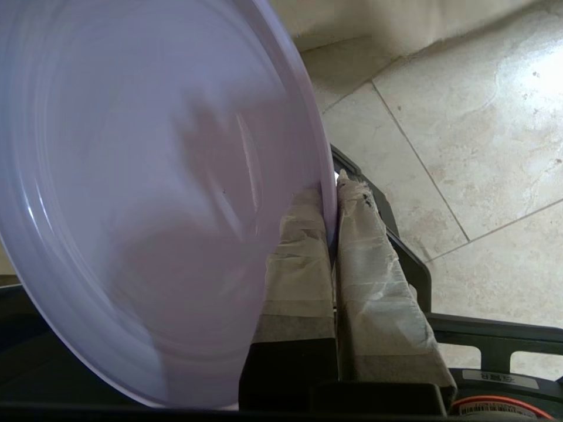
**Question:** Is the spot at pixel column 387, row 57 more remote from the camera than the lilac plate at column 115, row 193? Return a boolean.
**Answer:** True

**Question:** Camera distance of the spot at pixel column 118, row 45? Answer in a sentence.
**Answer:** The spot at pixel column 118, row 45 is at a depth of 16.0 centimeters.

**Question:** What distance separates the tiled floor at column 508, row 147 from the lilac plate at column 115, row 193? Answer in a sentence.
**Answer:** The direct distance between the tiled floor at column 508, row 147 and the lilac plate at column 115, row 193 works out to 59.8 centimeters.

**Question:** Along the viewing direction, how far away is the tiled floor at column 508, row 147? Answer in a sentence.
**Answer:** The tiled floor at column 508, row 147 has a depth from the camera of 58.0 centimeters.

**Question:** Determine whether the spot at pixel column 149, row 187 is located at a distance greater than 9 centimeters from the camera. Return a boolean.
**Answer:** True

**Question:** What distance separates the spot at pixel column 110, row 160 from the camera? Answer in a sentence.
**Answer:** The distance from the camera to the spot at pixel column 110, row 160 is 18.4 centimeters.

